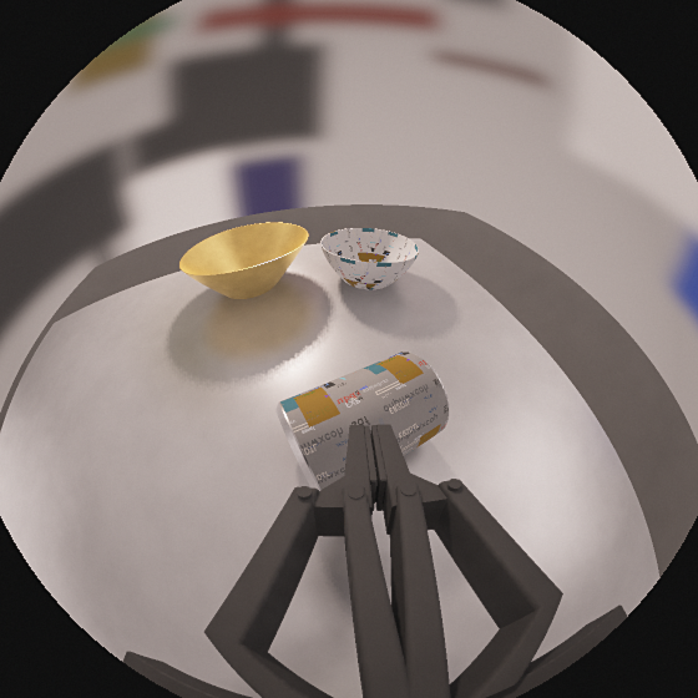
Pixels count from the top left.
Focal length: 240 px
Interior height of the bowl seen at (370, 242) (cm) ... 6.1
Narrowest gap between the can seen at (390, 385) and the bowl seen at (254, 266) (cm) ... 17.5
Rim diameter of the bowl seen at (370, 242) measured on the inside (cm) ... 15.1
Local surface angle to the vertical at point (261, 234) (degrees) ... 35
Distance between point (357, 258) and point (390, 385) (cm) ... 32.8
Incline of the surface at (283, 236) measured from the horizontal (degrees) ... 55
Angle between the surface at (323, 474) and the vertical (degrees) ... 39
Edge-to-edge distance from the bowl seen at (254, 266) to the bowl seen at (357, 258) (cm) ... 2.2
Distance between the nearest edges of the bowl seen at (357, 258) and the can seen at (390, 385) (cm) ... 14.9
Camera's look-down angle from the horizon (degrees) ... 46
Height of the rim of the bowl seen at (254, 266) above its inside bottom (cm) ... 7.2
